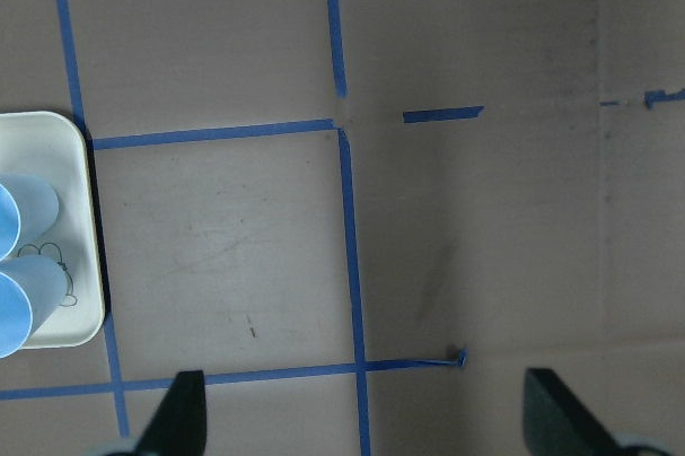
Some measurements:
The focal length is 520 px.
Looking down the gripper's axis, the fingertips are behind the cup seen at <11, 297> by 29 cm.
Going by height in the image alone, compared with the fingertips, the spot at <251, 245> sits higher.
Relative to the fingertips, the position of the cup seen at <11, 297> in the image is higher.
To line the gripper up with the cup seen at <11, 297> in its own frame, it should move 29 cm left and 7 cm down.
